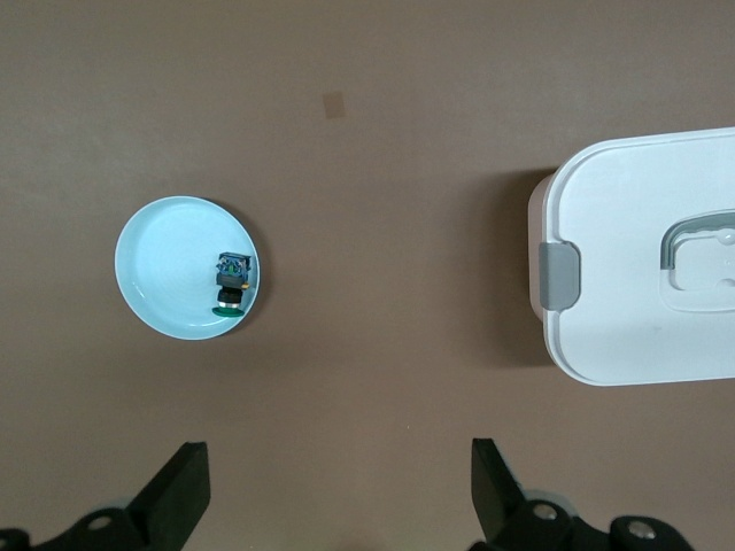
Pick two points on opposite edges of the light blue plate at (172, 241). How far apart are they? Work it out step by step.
Actual span ≈ 18.5 cm
Edges: (187, 196), (187, 339)
Apparent span = 339 − 196 = 143 px
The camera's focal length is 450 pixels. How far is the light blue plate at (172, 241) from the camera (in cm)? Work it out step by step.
Distance from the camera = focal length × actual span ÷ apparent span = 450 × 18.5 ÷ 143 = 58.2 cm
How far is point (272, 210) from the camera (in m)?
0.564
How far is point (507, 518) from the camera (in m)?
0.111
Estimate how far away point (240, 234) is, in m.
0.564
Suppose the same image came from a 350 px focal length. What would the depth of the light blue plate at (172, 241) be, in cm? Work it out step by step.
Distance from the camera = focal length × actual span ÷ apparent span = 350 × 18.5 ÷ 143 = 45.3 cm
